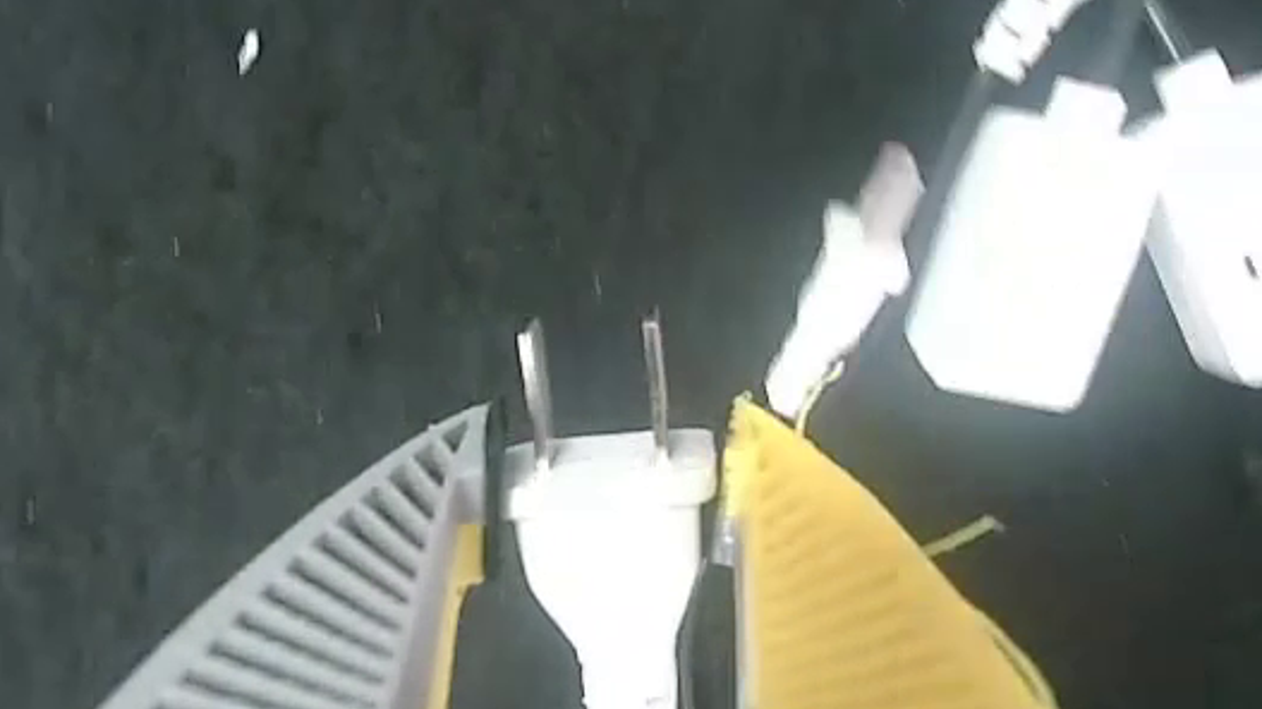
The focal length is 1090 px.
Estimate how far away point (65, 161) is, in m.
0.199
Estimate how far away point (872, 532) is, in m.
0.107
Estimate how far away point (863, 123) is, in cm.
19.5
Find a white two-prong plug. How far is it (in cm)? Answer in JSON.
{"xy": [602, 508], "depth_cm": 12.6}
